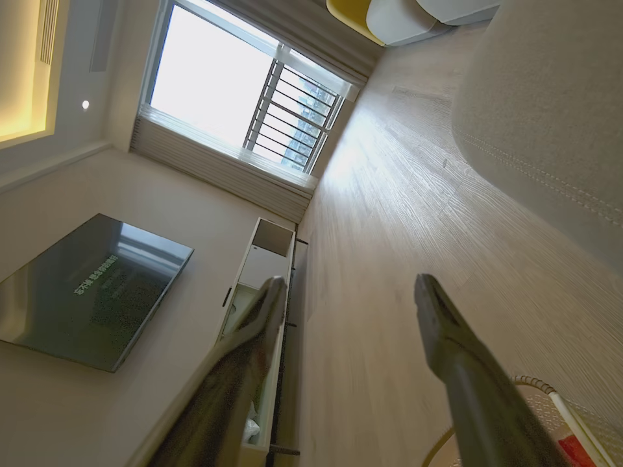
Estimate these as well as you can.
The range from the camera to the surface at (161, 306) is 2.1 m.
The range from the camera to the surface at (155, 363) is 1.8 m.
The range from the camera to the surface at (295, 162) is 3.8 m.
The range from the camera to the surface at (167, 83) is 3.4 m.
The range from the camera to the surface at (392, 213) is 1.4 m.
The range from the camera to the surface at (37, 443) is 1.3 m.
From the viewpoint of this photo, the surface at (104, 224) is 2.4 m away.
